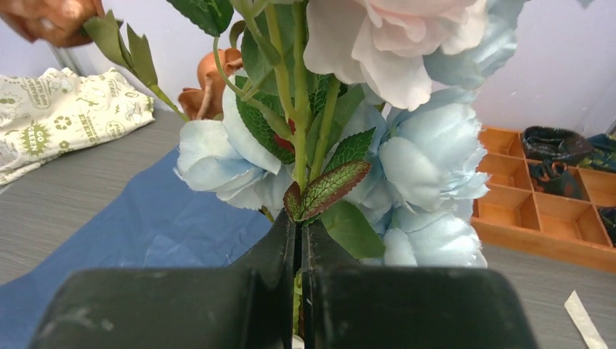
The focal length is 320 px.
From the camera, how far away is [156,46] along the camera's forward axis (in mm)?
691

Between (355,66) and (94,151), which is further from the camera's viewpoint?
(94,151)

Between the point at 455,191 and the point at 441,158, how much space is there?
16mm

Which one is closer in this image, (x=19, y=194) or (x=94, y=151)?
(x=19, y=194)

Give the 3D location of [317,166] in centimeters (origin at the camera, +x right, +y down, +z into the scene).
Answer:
(0.5, -0.5, 12.0)

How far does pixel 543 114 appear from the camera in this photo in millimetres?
596

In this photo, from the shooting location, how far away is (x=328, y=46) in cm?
9.1

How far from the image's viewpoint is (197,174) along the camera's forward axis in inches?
5.21

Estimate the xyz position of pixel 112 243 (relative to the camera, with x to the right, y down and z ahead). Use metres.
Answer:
(-0.309, 0.105, 0.502)

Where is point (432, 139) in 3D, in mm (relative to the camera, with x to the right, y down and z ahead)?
(49, -15, 119)

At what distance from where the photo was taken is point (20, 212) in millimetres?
556

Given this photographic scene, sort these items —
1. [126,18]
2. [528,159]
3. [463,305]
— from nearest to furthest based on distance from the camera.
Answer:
[463,305]
[528,159]
[126,18]

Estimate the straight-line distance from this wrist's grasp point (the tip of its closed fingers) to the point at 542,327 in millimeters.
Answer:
433

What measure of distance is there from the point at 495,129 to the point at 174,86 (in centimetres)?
71.6

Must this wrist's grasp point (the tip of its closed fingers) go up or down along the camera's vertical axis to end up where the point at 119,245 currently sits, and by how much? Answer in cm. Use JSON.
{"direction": "down", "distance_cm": 8.9}

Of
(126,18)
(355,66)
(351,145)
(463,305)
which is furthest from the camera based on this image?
(126,18)

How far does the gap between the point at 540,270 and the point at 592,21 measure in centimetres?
39.3

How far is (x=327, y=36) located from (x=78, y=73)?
923 mm

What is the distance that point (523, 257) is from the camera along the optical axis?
470mm

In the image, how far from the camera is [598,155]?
22.15 inches

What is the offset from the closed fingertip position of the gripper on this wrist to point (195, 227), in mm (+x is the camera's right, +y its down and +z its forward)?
(-178, 63, 372)

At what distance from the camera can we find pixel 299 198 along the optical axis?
0.390ft

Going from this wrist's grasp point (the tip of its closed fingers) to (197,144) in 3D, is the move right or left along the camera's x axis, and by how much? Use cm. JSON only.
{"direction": "left", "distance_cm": 4.4}

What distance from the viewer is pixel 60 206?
56.5 centimetres

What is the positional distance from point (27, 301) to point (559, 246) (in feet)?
2.46

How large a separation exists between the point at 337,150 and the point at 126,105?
73.6cm

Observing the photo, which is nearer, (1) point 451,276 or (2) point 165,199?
(1) point 451,276
